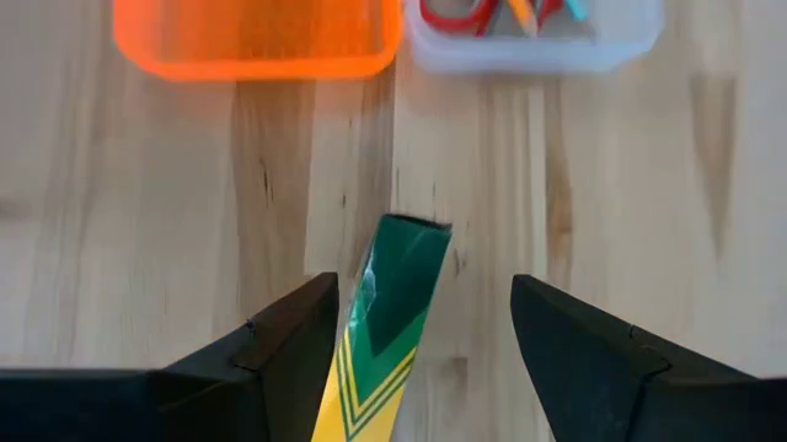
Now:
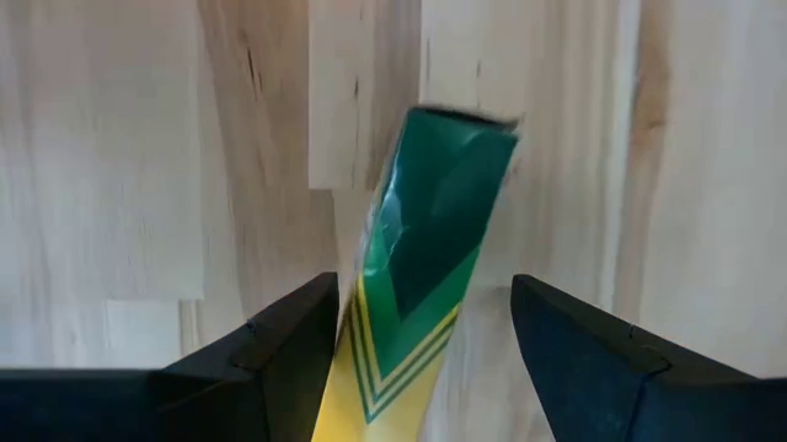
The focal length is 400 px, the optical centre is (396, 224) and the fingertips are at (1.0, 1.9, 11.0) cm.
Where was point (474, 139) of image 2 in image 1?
[425, 234]
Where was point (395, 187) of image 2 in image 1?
[372, 265]
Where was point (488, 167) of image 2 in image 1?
[434, 254]
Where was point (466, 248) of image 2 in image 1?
[420, 307]
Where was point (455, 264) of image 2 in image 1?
[412, 318]
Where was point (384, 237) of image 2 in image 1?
[363, 299]
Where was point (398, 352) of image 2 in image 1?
[373, 383]
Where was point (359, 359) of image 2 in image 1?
[343, 389]
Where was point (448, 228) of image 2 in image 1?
[407, 292]
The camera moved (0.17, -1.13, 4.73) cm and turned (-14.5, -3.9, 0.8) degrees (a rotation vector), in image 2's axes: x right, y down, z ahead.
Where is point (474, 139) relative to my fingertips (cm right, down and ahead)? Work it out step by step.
Match in image 1: (425, 234)
Lens distortion: small
Corrected for the turn = (425, 234) rotated by (14.5, 3.9, -0.8) degrees = (453, 130)
Parallax in x = 453 - 474 = -21 px
Pixels from centre = 453 - 396 = 57 px
Depth = (focal length * move right - pixels from centre * move ahead) / parallax = (400 * 0.17 - 57 * 4.73) / (-21) = (68 - 269.61) / (-21) = -201.61 / (-21) = 9.6 cm
Right of the camera = (x - centre x) * depth / focal length = (474 - 396) * 9.6 / 400 = 1.9 cm
Down from the camera = (y - centre y) * depth / focal length = (139 - 224) * 9.6 / 400 = -2.0 cm
Offset = (right, down, depth) - fingertips = (1.9, -2.0, 9.6) - (1.0, 1.9, 11.0) = (0.9, -3.9, -1.4) cm
Between the fingers? no
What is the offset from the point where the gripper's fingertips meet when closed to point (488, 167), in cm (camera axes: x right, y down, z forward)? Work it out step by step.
Match in image 1: (434, 254)
Lens distortion: small
Corrected for the turn = (434, 254) rotated by (14.5, 3.9, -0.8) degrees = (462, 151)
Parallax in x = 462 - 488 = -26 px
Pixels from centre = 462 - 396 = 66 px
Depth = (focal length * move right - pixels from centre * move ahead) / parallax = (400 * 0.17 - 66 * 4.73) / (-26) = (68 - 312.18) / (-26) = -244.18 / (-26) = 9.4 cm
Right of the camera = (x - centre x) * depth / focal length = (488 - 396) * 9.4 / 400 = 2.2 cm
Down from the camera = (y - centre y) * depth / focal length = (167 - 224) * 9.4 / 400 = -1.3 cm
Offset = (right, down, depth) - fingertips = (2.2, -1.3, 9.4) - (1.0, 1.9, 11.0) = (1.2, -3.2, -1.6) cm
Between the fingers? no
